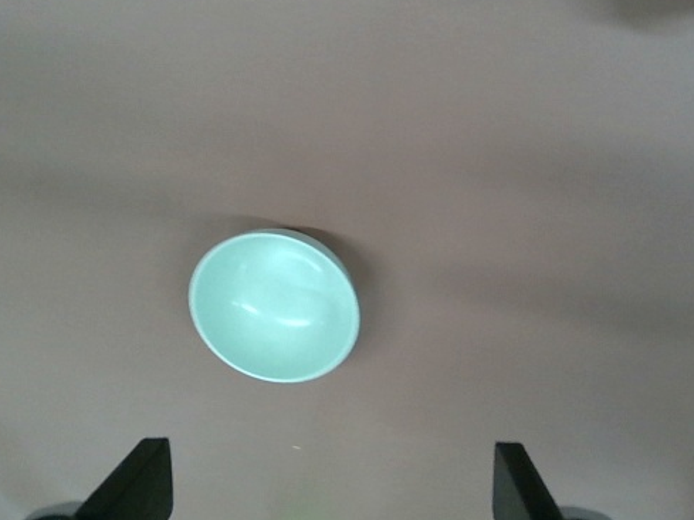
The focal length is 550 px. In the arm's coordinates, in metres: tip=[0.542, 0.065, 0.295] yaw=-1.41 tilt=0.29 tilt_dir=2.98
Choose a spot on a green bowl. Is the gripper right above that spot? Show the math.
Green bowl: at (274, 307)
Spot straight below the gripper: (392, 184)
Error right in the picture ≈ -0.103 m
Error up in the picture ≈ -0.113 m
Picture right, in the arm's axes = (cos(yaw), sin(yaw)) = (cos(-1.41), sin(-1.41)) = (0.160, -0.987)
Picture up, in the arm's axes = (-sin(yaw), cos(yaw)) = (0.987, 0.160)
Move = error right · picture right + error up · picture up = -0.103 · (0.160, -0.987) + (-0.113) · (0.987, 0.160) = (-0.128, 0.084) m
Goal = tip + move = (0.542, 0.065) + (-0.128, 0.084) = (0.414, 0.149) m
Length of the move = √((-0.128)² + 0.084²) = 0.153 m
Lined up (within 0.02 m)? 0.153 ≥ 0.02, so no
